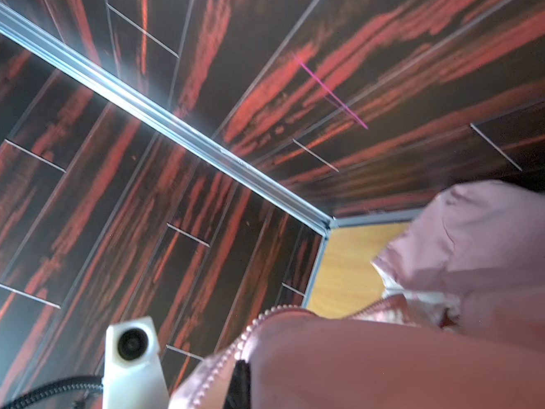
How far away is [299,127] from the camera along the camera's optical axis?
470mm

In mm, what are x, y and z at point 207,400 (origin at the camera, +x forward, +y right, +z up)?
(116, -29, -80)

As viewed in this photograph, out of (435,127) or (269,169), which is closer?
(435,127)

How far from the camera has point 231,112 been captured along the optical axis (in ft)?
1.666

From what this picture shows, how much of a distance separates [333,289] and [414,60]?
46.1 cm

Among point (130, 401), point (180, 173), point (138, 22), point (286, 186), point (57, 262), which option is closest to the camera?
point (130, 401)

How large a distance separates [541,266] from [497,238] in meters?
0.051

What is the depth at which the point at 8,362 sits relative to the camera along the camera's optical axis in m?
0.456

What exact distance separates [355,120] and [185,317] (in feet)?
1.709

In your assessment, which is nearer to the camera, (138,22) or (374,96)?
(374,96)

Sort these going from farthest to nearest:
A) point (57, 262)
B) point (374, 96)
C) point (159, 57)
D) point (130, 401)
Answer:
point (57, 262) > point (159, 57) > point (374, 96) > point (130, 401)

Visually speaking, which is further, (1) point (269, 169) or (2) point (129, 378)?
(1) point (269, 169)

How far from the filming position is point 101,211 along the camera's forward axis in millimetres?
560

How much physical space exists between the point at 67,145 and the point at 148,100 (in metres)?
0.190

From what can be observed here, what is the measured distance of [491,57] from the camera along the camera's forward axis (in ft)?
0.894

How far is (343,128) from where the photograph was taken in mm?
432

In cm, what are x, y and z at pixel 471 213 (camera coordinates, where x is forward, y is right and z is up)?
(42.1, 28.1, -1.4)

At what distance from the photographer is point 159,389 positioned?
193 millimetres

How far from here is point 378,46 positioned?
0.297 meters

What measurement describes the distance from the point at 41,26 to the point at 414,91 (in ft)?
2.163

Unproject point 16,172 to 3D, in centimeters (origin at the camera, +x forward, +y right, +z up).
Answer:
(49.8, -49.8, 5.9)

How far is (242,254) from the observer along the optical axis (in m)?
0.703

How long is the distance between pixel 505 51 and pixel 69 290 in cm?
71.8
